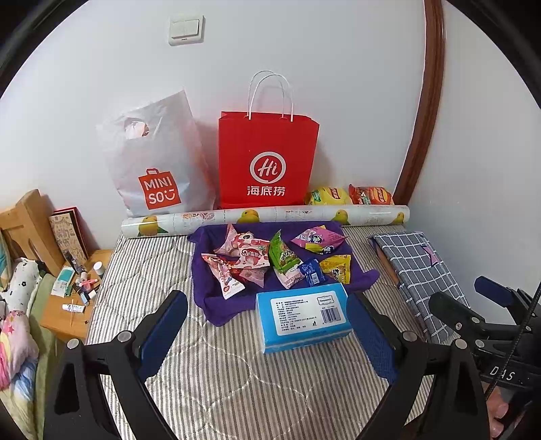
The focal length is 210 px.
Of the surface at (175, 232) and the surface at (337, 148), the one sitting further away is the surface at (337, 148).
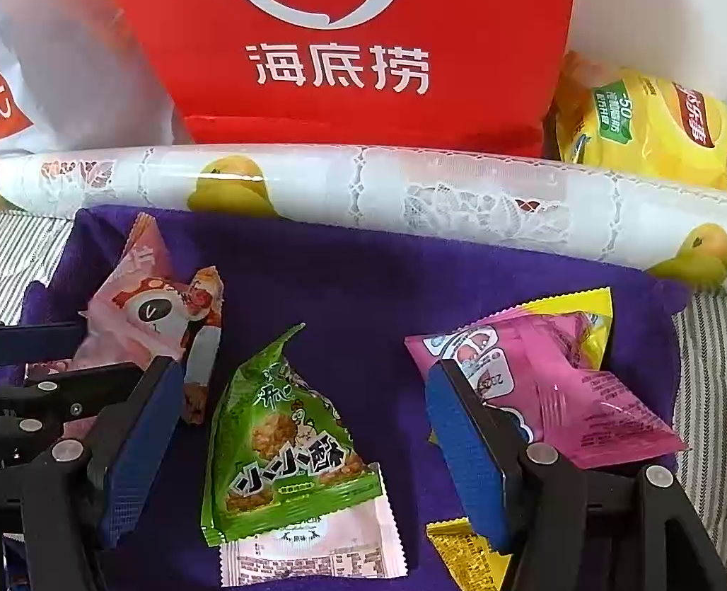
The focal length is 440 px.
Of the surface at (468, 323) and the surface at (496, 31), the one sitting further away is the surface at (468, 323).
